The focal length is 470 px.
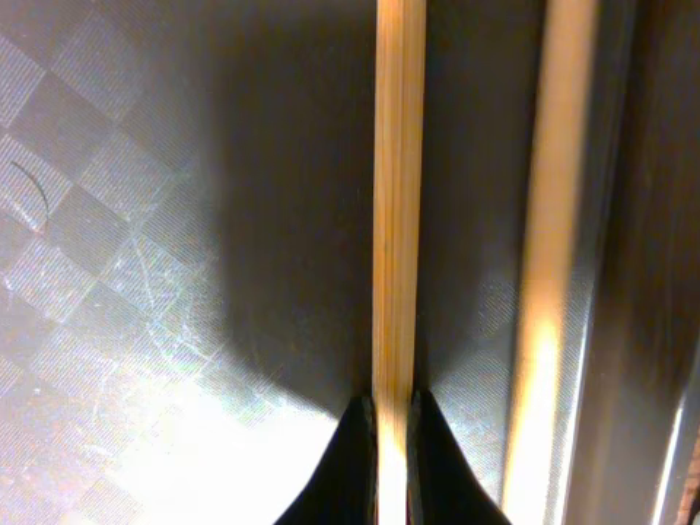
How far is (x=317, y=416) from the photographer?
0.096 metres

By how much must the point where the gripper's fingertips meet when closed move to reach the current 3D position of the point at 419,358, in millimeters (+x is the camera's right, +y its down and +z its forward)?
(7, -16, -5)

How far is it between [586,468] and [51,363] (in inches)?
4.32

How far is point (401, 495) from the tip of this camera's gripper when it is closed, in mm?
12

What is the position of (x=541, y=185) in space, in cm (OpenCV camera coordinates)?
(3.2, -1.3, 7.7)

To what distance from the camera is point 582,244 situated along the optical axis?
0.081m

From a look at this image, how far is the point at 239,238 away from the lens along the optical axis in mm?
84

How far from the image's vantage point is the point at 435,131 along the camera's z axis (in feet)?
0.249

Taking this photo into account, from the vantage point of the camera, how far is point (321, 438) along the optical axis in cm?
9.8

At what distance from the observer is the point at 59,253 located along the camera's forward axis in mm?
86

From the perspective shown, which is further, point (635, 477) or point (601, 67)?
point (635, 477)

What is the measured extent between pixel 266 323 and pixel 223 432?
2.6cm

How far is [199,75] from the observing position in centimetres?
7.6

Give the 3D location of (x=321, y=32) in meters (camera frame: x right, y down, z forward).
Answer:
(-0.004, -0.036, 0.073)

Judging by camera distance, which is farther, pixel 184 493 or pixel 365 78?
pixel 184 493

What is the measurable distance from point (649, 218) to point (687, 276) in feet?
0.040

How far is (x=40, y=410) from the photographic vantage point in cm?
9.6

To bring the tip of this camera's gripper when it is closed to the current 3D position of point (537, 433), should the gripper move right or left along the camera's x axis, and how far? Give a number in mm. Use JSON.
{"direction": "right", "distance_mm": 32}

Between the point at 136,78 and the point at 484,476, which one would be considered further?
the point at 484,476

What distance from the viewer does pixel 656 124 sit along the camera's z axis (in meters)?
0.073

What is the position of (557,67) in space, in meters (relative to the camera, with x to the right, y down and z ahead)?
(0.033, -0.031, 0.072)

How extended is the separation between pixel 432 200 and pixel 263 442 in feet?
0.197

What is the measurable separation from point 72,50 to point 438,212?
0.063 meters

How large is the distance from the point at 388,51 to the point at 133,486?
9.9 cm
